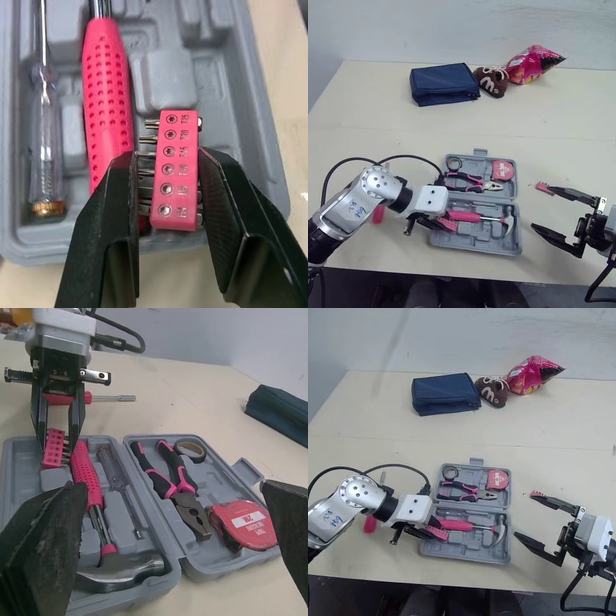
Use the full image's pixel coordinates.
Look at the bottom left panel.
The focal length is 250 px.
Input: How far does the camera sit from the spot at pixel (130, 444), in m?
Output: 0.331 metres
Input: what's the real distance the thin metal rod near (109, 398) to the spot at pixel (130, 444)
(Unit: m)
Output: 0.167 metres
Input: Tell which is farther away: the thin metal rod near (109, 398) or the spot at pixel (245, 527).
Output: the thin metal rod near (109, 398)
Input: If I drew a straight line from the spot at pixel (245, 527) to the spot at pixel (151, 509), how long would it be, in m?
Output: 0.090 metres
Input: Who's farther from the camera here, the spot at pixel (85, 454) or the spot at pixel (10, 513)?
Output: the spot at pixel (85, 454)
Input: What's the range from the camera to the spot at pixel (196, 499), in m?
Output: 0.269 metres
